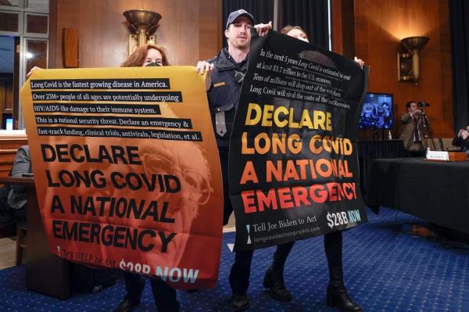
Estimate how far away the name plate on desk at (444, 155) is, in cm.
270.9
